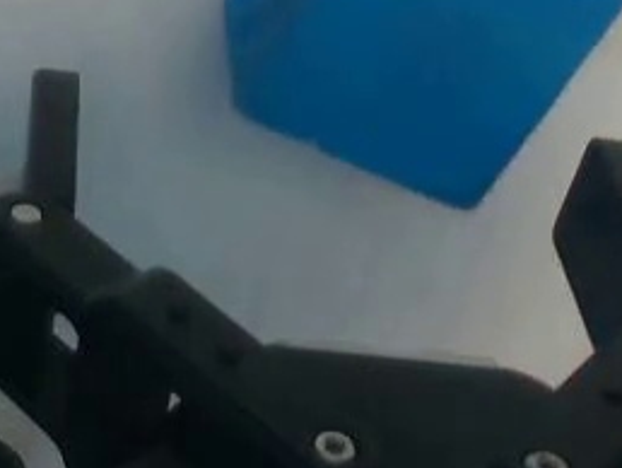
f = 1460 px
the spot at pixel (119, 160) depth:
31.8 cm
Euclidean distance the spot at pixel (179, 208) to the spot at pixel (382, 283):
5.1 cm
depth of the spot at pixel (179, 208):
32.6 cm
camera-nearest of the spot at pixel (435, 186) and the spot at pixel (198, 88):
The spot at pixel (435, 186)
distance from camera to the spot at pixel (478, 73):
25.5 cm
